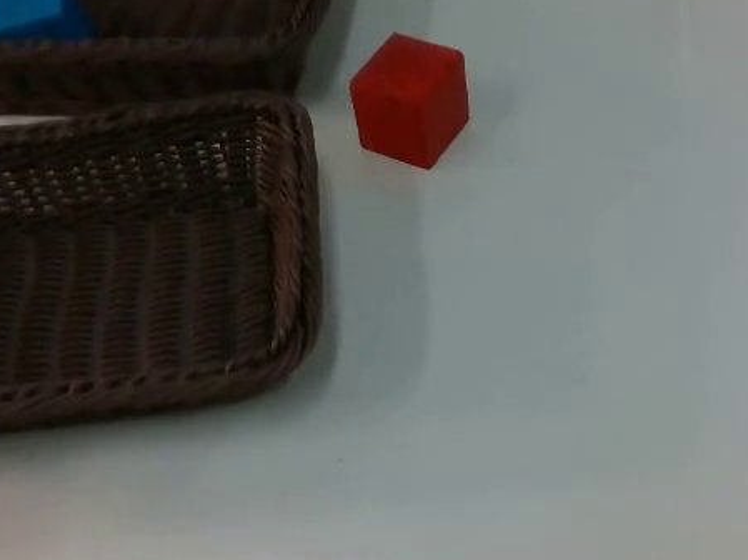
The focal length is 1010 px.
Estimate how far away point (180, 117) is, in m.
0.54
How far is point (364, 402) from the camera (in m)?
0.49
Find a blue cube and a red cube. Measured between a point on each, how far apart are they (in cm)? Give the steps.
Blue cube: at (35, 5), depth: about 61.8 cm
Red cube: at (408, 92), depth: about 55.5 cm
Offset across the image: about 23.5 cm
Depth offset = 61.8 - 55.5 = 6.3 cm
Straight-line distance = sqrt(offset across the image^2 + depth offset^2) = sqrt(23.5^2 + 6.3^2) = 24.3 cm
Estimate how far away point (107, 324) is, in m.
0.53
